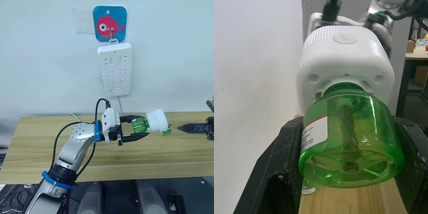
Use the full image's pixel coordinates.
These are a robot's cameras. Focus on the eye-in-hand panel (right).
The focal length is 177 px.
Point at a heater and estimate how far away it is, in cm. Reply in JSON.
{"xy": [344, 58], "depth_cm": 8.7}
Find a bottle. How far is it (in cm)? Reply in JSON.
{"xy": [350, 138], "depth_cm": 6.4}
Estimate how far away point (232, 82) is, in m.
0.277
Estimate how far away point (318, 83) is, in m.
0.093
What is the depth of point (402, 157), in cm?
6.9
